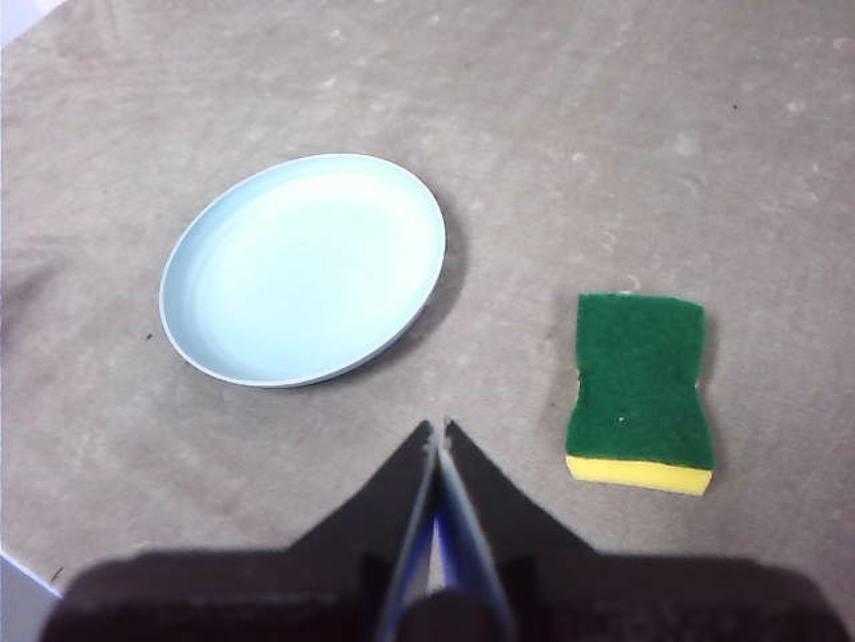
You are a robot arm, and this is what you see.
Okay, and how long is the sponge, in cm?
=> approx. 10.4 centimetres
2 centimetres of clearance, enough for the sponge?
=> nope
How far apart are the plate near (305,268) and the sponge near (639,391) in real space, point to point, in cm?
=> approx. 24.4 centimetres
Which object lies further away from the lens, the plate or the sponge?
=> the plate
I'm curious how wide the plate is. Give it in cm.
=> approx. 19.7 centimetres
